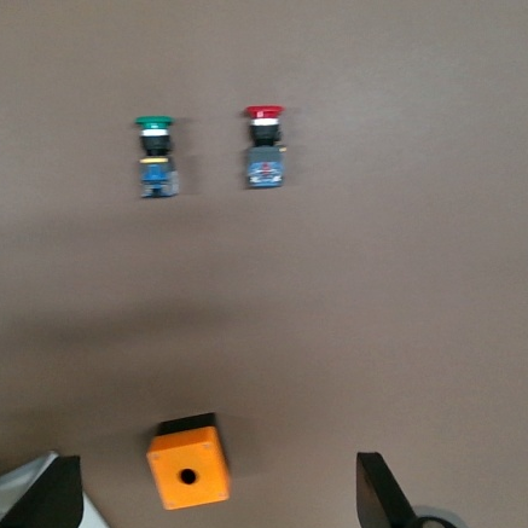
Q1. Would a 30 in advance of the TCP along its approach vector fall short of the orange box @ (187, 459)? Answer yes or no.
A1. no

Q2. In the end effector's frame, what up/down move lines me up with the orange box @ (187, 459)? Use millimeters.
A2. 165 mm down

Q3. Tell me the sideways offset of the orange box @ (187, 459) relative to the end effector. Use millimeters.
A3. 55 mm left

